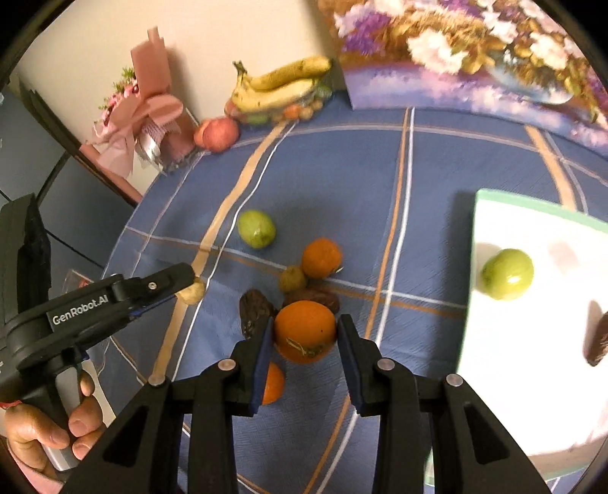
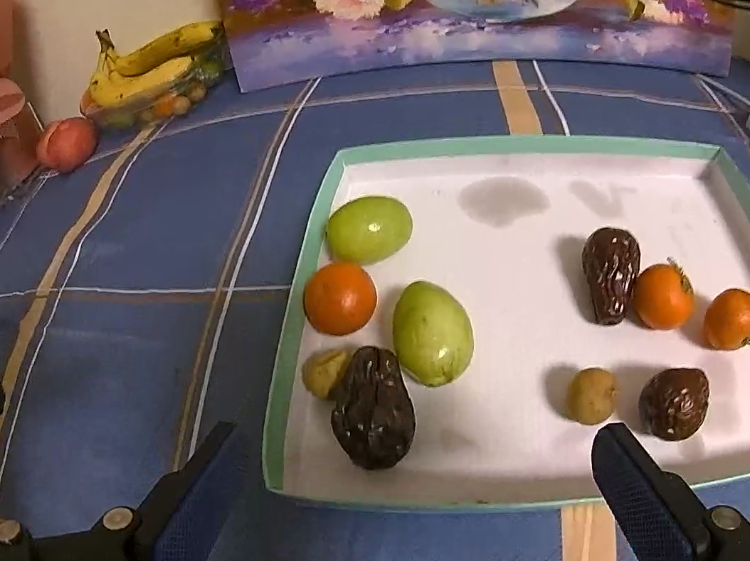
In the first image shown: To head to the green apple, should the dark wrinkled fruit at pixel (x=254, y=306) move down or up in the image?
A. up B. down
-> A. up
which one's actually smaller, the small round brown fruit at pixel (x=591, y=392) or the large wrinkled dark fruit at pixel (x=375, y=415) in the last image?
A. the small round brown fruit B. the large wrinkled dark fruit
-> A. the small round brown fruit
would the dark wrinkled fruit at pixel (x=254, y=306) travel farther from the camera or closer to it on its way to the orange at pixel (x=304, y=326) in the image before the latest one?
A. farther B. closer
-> B. closer
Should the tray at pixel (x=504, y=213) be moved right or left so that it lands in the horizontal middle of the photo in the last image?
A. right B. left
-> B. left
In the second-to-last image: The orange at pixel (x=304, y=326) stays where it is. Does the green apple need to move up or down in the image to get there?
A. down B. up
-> A. down
